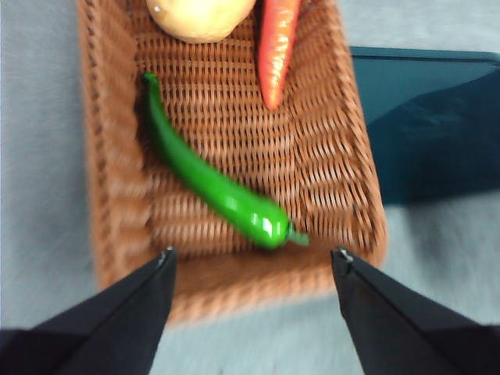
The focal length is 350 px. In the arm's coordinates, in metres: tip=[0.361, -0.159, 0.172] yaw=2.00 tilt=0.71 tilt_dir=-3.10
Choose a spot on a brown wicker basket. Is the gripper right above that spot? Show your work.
Brown wicker basket: pixel (302, 154)
Going straight down, the gripper lands at: (205, 274)
Offset right in the image ~ 0.087 m
Offset up in the image ~ 0.103 m
Image right, in the arm's axes = (cos(yaw), sin(yaw)) = (cos(2.00), sin(2.00)) = (-0.416, 0.909)
Image up, in the arm's axes = (-sin(yaw), cos(yaw)) = (-0.909, -0.416)
Move = offset right * image right + offset up * image up = 0.087 * (-0.416, 0.909) + 0.103 * (-0.909, -0.416) = (-0.130, 0.036) m
New position = tip + move = (0.361, -0.159) + (-0.130, 0.036) = (0.231, -0.123) m
Length of the move = sqrt((-0.130)**2 + 0.036**2) = 0.135 m
Lined up (within 0.02 m)? 0.135 >= 0.02, so no
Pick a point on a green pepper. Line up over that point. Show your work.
Green pepper: pixel (259, 219)
Going straight down, the gripper lands at: (205, 274)
Offset right in the image ~ 0.039 m
Offset up in the image ~ 0.038 m
Image right, in the arm's axes = (cos(yaw), sin(yaw)) = (cos(2.00), sin(2.00)) = (-0.416, 0.909)
Image up, in the arm's axes = (-sin(yaw), cos(yaw)) = (-0.909, -0.416)
Move = offset right * image right + offset up * image up = 0.039 * (-0.416, 0.909) + 0.038 * (-0.909, -0.416) = (-0.051, 0.020) m
New position = tip + move = (0.361, -0.159) + (-0.051, 0.020) = (0.310, -0.139) m
Length of the move = sqrt((-0.051)**2 + 0.020**2) = 0.055 m
Lined up before the move (within 0.02 m)? 0.055 >= 0.02, so no
